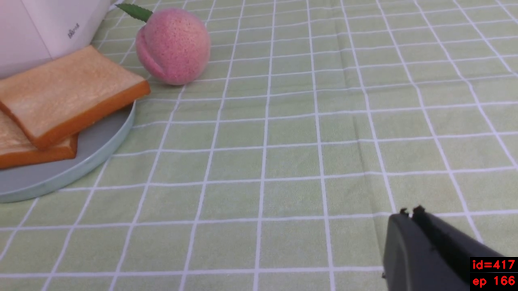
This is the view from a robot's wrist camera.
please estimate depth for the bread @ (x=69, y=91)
35.2 centimetres
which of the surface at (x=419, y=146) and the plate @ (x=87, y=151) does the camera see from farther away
the plate @ (x=87, y=151)
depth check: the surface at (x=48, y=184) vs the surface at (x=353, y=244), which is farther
the surface at (x=48, y=184)
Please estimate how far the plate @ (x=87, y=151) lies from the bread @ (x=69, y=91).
6.1 centimetres
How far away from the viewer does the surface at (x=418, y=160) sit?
29.1 centimetres
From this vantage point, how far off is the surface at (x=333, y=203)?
27.1 centimetres
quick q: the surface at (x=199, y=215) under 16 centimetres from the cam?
no
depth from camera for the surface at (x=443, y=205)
25.8 centimetres
